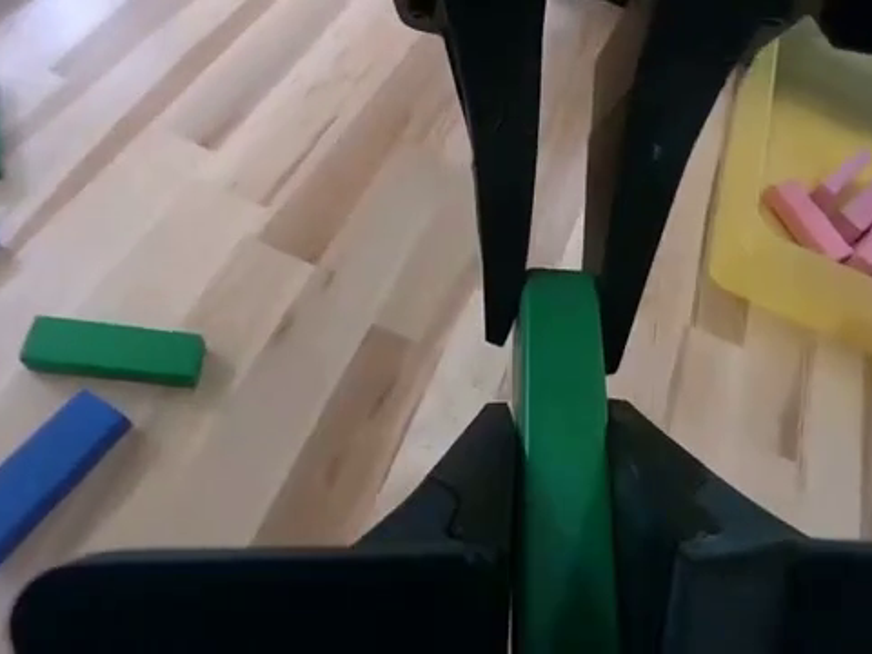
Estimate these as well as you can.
What is the depth of the pink block at 789,202 relative to the green block at 86,347, as seen from the camera: closer or farther? Answer: Farther
In the picture, would the blue block at 13,498 be moved right or left to get to the pink block at 789,202? Answer: Right
If someone dragged the blue block at 13,498 to the pink block at 789,202, would that drag bring the object closer to the camera or farther from it? Answer: Farther
